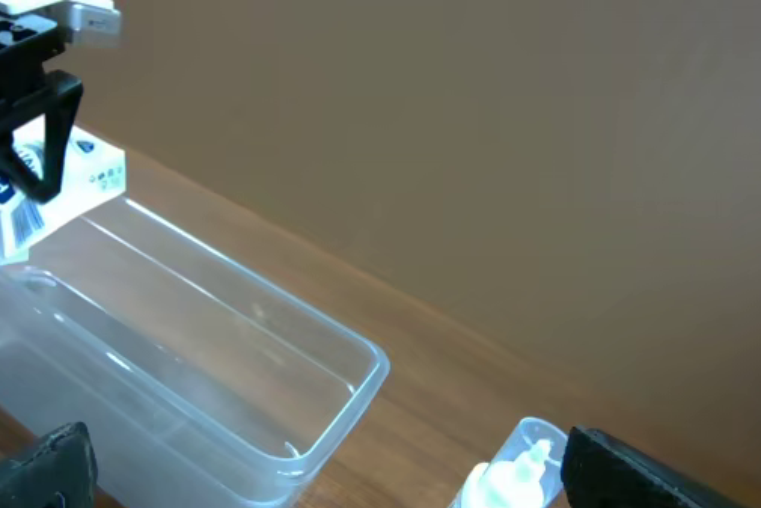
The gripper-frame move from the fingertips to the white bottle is 77 mm to the right, 110 mm down and 88 mm forward.
